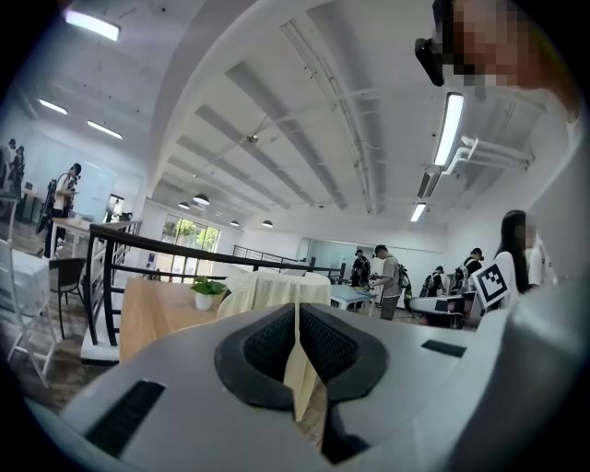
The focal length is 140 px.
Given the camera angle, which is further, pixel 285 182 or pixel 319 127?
pixel 285 182

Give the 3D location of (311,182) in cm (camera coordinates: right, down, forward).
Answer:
(54.4, -184.5, 467.3)

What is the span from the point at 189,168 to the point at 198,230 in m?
3.138

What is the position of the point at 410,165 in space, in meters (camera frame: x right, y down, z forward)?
(2.557, -1.543, 2.383)

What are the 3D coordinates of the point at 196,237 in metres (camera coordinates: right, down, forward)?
(-4.957, 0.134, 6.145)

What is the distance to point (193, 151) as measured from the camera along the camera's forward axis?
3373mm

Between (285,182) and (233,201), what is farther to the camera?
(233,201)

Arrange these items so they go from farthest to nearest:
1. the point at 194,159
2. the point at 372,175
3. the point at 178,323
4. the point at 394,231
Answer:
1. the point at 394,231
2. the point at 194,159
3. the point at 372,175
4. the point at 178,323

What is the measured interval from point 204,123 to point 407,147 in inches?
182.15

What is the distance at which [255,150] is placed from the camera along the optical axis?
3.505m

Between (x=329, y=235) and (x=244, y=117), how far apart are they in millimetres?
5000

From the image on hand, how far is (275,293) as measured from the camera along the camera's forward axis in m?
0.271

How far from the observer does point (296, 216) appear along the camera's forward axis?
22.004ft

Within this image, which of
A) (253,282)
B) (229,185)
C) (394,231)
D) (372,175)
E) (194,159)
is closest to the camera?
(253,282)

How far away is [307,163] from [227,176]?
329.2cm

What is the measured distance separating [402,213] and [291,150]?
4609mm

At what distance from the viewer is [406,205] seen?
3.870 metres

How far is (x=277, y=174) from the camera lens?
14.451 ft

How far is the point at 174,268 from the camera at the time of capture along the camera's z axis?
247.07 inches

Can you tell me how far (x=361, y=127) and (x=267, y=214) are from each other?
591.0cm

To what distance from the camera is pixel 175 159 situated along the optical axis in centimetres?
387.0

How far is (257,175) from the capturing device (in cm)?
487.1

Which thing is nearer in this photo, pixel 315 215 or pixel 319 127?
pixel 319 127
